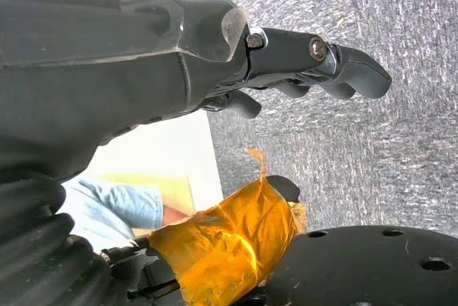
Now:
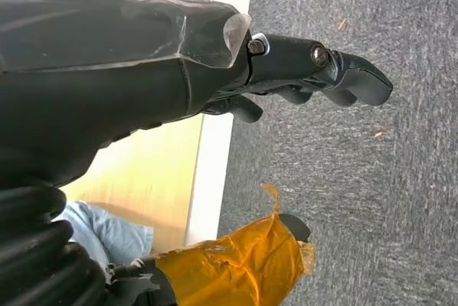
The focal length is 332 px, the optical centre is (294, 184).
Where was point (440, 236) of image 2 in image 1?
[424, 101]
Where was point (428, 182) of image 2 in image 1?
[400, 51]
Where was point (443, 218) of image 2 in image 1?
[422, 82]
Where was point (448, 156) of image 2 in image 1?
[412, 17]
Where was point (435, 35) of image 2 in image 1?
out of view
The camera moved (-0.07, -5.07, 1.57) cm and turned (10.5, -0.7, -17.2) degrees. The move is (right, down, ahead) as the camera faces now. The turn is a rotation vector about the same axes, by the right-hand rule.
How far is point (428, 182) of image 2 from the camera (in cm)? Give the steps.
Same point in image 1: (400, 51)
Lens distortion: small
With the camera's turn undone = (400, 51) rotated by (-10.5, 0.7, 17.2) degrees = (424, 152)
Shift in y = 152 − 182 = -30 px
Pixels from centre = 152 − 184 = -32 px
Depth = (focal length × move down − pixels from centre × move ahead) ÷ shift = (332 × (-5.07) − (-32) × 1.57) ÷ (-30) = (-1683.24 − (-50.24)) ÷ (-30) = -1633 ÷ (-30) = 54.4 cm
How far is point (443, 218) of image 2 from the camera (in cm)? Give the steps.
Same point in image 1: (422, 82)
Lens distortion: small
With the camera's turn undone = (422, 82) rotated by (-10.5, 0.7, 17.2) degrees = (438, 186)
Shift in y = 186 − 218 = -32 px
Pixels from centre = 186 − 184 = 2 px
Depth = (focal length × move down − pixels from centre × move ahead) ÷ shift = (332 × (-5.07) − 2 × 1.57) ÷ (-32) = (-1683.24 − 3.14) ÷ (-32) = -1686.38 ÷ (-32) = 52.7 cm
